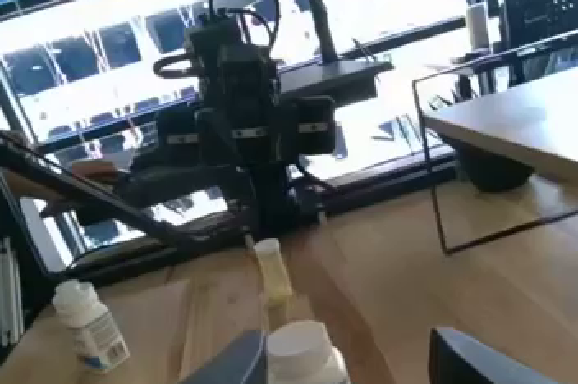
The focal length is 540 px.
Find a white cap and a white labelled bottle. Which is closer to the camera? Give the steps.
White cap: pixel (301, 342), depth: about 31.9 cm
White labelled bottle: pixel (86, 315), depth: about 50.2 cm
Comparison: 31.9 < 50.2
Closer to the camera: white cap
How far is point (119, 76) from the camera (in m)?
3.193
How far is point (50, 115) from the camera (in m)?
3.246
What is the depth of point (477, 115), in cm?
43.8
